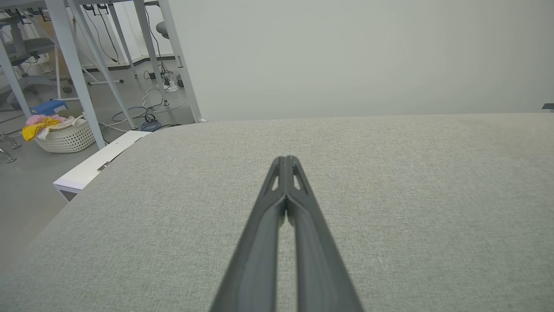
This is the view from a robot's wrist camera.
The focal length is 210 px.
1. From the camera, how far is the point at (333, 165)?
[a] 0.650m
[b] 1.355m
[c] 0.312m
[c]
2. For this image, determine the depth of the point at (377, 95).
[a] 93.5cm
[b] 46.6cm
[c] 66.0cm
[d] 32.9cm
[c]
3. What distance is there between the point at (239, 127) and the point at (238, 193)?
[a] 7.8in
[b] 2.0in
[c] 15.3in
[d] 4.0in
[a]
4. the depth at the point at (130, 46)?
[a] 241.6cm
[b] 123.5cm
[a]
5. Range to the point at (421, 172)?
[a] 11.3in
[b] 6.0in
[a]
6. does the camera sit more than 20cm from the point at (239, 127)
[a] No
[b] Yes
[b]
